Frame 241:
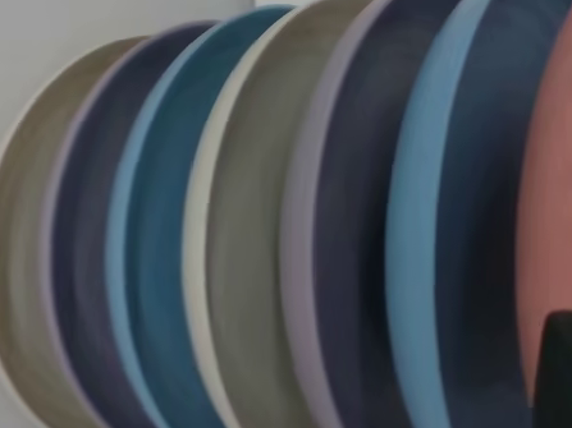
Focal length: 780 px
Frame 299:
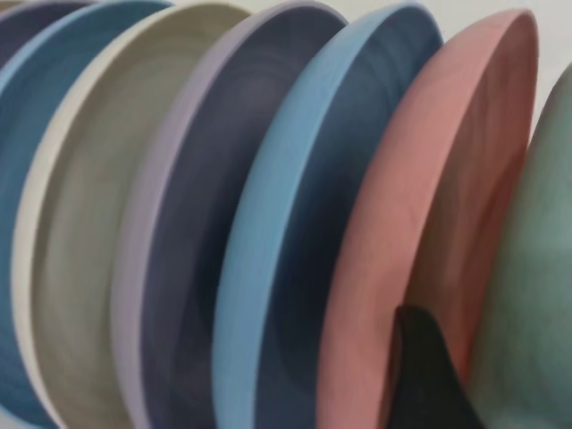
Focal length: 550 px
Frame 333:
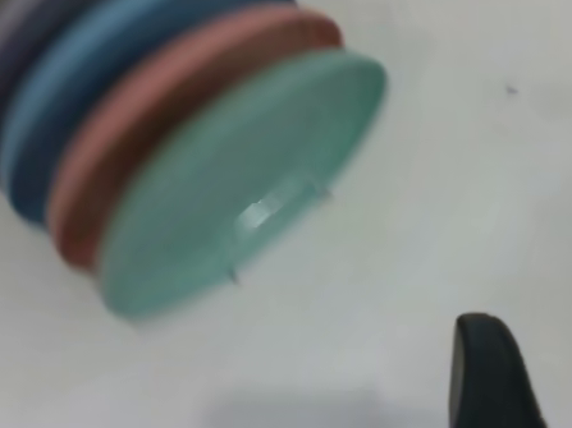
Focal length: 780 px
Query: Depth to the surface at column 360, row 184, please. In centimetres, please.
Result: around 53.8cm
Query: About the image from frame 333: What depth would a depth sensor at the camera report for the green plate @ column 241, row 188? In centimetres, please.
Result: around 47.9cm
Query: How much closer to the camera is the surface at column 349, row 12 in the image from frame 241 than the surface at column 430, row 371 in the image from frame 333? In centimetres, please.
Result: 22.0cm
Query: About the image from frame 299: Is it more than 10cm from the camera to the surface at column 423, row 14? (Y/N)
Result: Y
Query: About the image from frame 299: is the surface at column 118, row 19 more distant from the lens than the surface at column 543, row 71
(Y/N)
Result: N
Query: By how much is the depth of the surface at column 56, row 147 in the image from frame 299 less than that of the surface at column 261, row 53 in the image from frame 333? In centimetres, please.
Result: 22.3cm
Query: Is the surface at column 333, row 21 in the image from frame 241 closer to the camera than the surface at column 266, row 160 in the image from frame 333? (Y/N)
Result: Y
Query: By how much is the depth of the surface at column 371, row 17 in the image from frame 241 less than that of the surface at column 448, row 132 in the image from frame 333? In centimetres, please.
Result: 29.7cm
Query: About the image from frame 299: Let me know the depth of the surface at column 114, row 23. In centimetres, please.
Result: around 22.2cm
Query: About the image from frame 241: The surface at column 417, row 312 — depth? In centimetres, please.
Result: around 20.2cm
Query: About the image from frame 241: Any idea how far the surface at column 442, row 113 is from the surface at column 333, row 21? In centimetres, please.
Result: around 10.4cm
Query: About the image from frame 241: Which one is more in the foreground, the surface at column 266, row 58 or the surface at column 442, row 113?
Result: the surface at column 442, row 113
